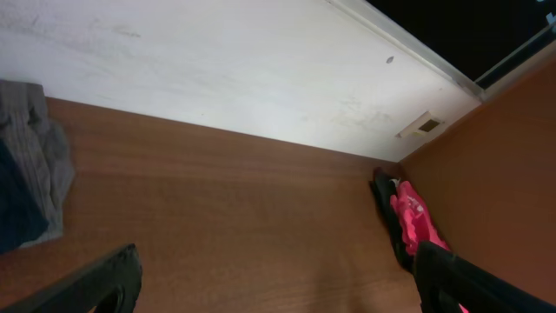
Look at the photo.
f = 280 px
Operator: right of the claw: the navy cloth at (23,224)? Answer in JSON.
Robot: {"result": false}
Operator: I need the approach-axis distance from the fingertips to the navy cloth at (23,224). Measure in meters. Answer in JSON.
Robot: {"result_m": 0.184}
